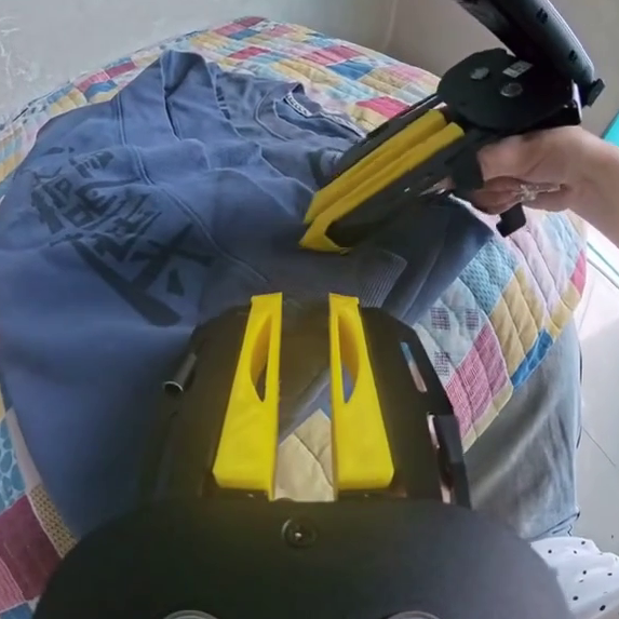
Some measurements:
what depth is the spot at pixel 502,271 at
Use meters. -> about 0.244 meters
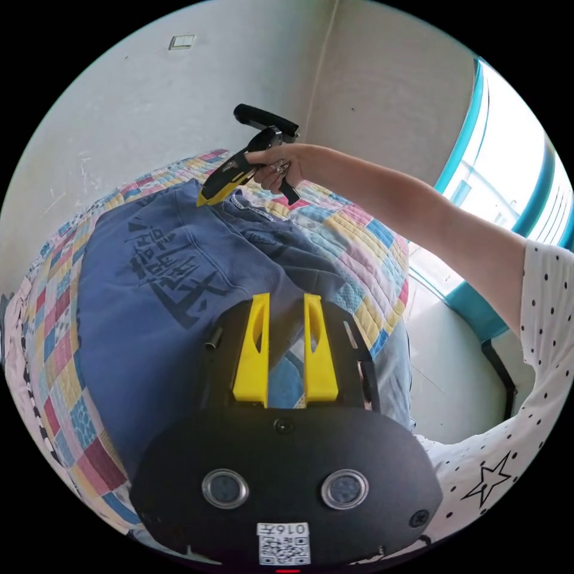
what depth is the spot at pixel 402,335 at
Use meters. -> about 0.320 meters
